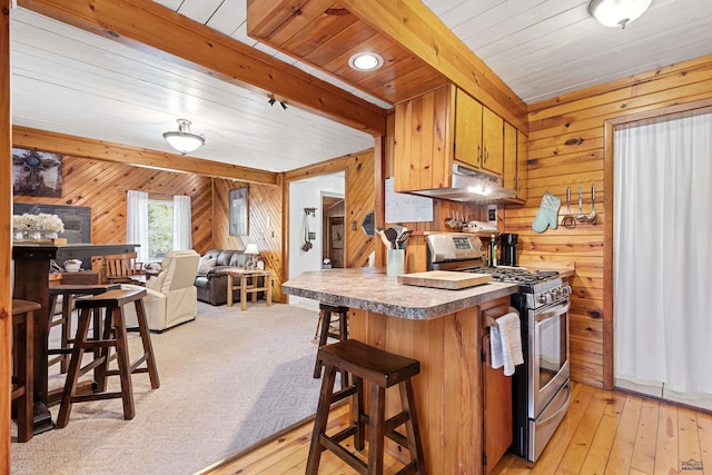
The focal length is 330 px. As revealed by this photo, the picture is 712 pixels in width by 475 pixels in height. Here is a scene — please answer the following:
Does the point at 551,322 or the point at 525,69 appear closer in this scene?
the point at 551,322

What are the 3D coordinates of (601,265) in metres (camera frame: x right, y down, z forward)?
(1.94, 0.22, 2.59)

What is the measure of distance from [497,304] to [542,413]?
0.71 m

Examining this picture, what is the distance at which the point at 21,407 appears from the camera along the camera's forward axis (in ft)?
6.16

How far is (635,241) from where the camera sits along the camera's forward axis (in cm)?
260

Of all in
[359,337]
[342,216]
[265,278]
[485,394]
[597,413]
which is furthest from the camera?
[342,216]

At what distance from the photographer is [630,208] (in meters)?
2.63

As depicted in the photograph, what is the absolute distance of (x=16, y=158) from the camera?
212 inches

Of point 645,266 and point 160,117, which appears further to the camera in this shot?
point 160,117

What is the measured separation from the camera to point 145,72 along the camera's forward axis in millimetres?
2428

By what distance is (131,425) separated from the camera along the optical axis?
207 centimetres

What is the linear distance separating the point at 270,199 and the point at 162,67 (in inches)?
160

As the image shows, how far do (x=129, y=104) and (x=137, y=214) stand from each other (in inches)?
178

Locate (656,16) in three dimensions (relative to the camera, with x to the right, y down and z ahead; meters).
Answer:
(1.61, -1.19, 1.76)

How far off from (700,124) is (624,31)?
1.08 metres

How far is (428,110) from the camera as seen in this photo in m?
2.09

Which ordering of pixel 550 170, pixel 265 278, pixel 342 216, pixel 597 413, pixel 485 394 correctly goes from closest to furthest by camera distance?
1. pixel 485 394
2. pixel 597 413
3. pixel 550 170
4. pixel 265 278
5. pixel 342 216

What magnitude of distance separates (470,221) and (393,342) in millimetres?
1555

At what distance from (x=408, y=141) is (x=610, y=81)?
171cm

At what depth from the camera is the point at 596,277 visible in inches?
102

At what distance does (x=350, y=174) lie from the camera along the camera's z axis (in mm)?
4766

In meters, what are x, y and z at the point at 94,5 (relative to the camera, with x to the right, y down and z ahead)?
(-1.18, -1.04, 1.47)

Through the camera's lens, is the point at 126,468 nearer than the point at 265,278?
Yes
